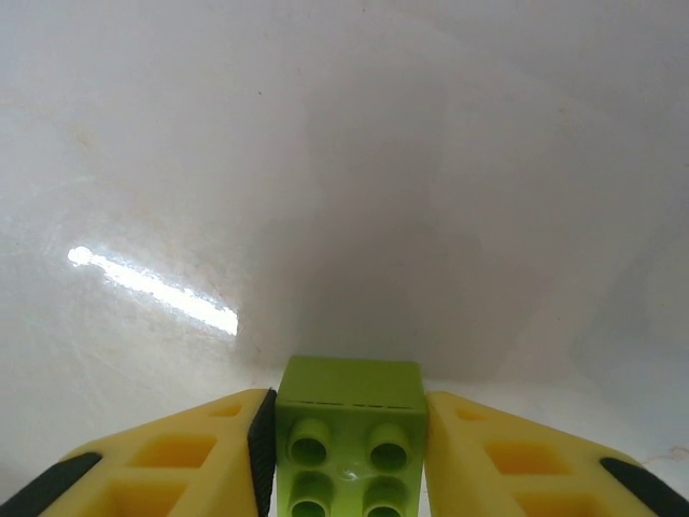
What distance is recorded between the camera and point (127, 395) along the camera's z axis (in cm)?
11.1

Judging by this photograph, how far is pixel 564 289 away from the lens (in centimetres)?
9.5

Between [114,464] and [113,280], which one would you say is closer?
[114,464]

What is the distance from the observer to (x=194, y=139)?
9.0cm

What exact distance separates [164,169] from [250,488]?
6.7cm

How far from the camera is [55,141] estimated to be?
3.63 inches

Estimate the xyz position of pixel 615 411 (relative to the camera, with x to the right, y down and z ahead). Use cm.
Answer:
(6.8, 3.8, 10.4)

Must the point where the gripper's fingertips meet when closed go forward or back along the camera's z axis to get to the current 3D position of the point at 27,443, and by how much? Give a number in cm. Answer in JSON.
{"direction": "forward", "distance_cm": 2.4}

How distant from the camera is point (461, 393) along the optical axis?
105 millimetres

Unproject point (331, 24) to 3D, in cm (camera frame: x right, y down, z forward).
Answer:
(-0.2, -4.6, 8.2)

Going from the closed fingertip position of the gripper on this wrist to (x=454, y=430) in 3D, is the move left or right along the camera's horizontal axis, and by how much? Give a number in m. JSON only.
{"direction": "right", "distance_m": 0.018}

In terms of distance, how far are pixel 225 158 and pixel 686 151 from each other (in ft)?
0.314

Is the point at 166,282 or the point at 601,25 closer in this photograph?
the point at 601,25

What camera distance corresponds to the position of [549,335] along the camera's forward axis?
0.324 feet

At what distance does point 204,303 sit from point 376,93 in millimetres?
62

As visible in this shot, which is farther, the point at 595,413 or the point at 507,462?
the point at 595,413

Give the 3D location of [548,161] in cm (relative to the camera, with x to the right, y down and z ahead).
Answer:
(4.3, -2.0, 8.8)

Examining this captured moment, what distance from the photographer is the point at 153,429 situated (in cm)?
7.2

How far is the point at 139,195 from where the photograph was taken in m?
0.095

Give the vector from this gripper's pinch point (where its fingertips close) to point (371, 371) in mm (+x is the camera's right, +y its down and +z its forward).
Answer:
(5, -8, 4)

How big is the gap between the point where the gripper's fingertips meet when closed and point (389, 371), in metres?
0.013

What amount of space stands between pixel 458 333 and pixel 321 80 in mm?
64

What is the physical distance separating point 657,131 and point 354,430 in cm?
8.6

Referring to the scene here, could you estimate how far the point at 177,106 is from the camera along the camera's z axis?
89 millimetres

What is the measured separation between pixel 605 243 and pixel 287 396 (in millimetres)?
76
